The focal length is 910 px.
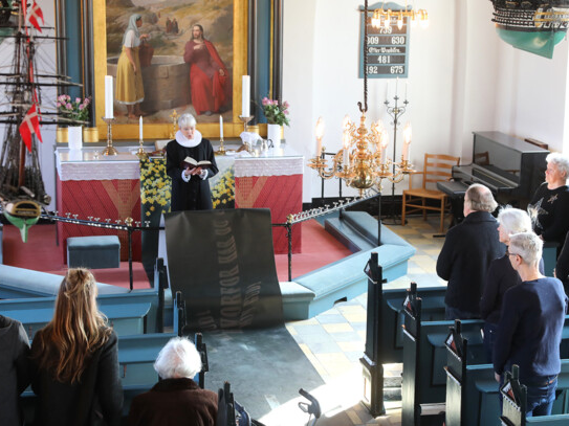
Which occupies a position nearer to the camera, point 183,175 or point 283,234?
point 183,175

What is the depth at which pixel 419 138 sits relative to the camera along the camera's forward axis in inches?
533

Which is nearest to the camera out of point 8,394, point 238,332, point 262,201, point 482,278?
point 8,394

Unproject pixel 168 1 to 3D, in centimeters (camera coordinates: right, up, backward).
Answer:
(-147, 268, -1160)

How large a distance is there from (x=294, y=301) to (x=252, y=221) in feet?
2.94

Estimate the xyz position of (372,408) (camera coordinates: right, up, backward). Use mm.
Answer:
(655, -1458, -6788)

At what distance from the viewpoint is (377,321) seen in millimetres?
6740

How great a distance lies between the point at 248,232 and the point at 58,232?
3411 millimetres

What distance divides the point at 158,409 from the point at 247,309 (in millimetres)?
4494

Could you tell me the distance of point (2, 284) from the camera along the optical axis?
359 inches

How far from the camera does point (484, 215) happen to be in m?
5.85

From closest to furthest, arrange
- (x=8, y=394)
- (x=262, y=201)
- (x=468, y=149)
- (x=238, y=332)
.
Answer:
(x=8, y=394) → (x=238, y=332) → (x=262, y=201) → (x=468, y=149)

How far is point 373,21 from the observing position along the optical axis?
347 inches

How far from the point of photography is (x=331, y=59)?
12926mm

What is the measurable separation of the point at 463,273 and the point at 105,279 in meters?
4.96

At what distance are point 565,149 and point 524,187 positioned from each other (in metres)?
0.76

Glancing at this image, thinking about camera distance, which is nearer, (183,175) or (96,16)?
(183,175)

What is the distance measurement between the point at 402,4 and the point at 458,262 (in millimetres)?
7946

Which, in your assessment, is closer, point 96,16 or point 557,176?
point 557,176

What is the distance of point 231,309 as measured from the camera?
851cm

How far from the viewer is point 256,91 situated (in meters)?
12.1

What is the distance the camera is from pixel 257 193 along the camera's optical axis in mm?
10948

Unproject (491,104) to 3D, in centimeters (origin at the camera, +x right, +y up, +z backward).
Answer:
(309, 163, -1357)
